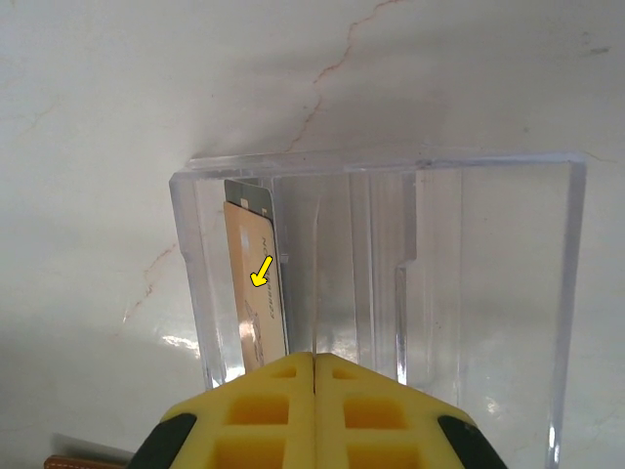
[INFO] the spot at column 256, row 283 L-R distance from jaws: 18 mm to the left
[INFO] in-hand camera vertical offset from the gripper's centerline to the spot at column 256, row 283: 7 mm up
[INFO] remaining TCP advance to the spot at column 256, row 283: 28 mm
